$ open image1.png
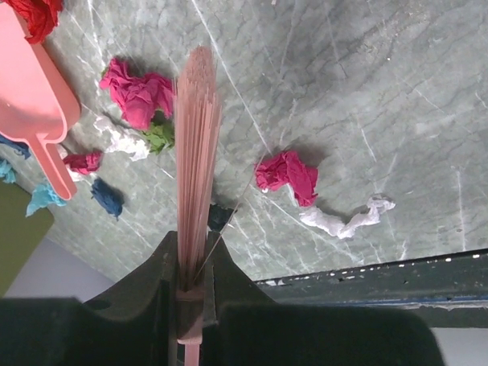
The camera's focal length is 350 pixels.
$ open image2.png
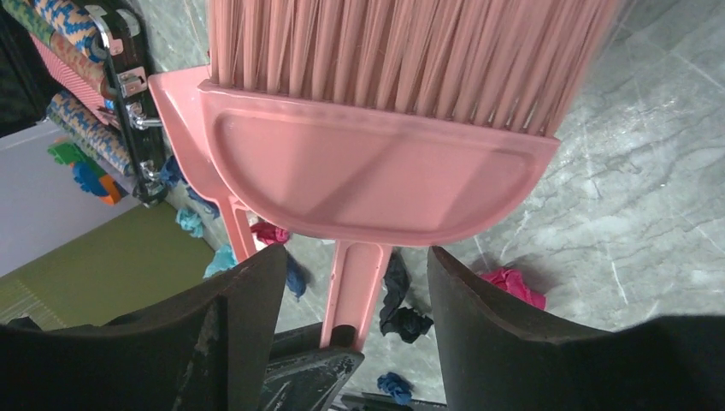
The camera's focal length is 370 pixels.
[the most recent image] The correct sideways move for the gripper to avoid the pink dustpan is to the right.
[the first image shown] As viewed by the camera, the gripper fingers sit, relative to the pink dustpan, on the right.
